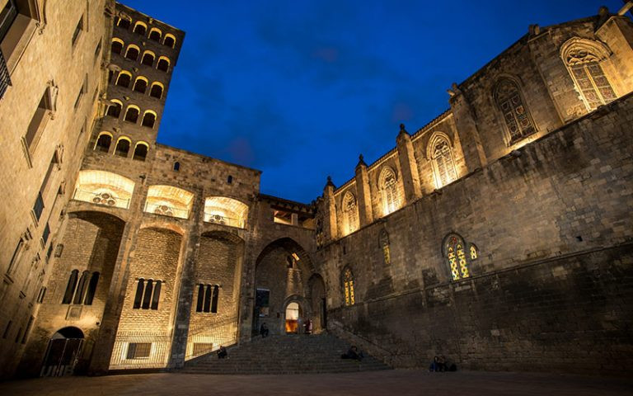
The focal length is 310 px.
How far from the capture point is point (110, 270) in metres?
19.8

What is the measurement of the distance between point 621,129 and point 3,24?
1756cm

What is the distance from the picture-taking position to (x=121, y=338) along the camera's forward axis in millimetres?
18547

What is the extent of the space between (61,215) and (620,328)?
24.8 metres

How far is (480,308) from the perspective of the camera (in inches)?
533

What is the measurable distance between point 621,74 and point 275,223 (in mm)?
21539

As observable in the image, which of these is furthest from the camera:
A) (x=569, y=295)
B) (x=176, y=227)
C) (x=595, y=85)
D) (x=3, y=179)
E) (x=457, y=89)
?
(x=176, y=227)

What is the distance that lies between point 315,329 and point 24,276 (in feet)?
61.1

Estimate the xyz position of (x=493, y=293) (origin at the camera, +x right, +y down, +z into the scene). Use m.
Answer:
(7.56, 4.07, 13.22)

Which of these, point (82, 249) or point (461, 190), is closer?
point (461, 190)

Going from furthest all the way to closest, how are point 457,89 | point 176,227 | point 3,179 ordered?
point 176,227, point 457,89, point 3,179

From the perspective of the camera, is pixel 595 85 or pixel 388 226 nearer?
pixel 595 85

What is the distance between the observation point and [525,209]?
1287 cm

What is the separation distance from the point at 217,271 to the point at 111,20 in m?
16.8

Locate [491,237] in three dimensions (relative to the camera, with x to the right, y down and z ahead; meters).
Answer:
(7.87, 1.76, 13.88)

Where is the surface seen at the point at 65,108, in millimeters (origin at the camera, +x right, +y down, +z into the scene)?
(-8019, -2858, 9875)

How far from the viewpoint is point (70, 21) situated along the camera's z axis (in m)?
8.28

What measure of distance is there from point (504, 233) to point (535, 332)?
391 cm

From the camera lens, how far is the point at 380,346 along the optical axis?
1770cm

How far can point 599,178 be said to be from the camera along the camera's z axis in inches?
436

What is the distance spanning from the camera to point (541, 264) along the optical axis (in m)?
11.9

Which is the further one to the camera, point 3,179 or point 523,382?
point 523,382

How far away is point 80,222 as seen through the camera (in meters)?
19.9
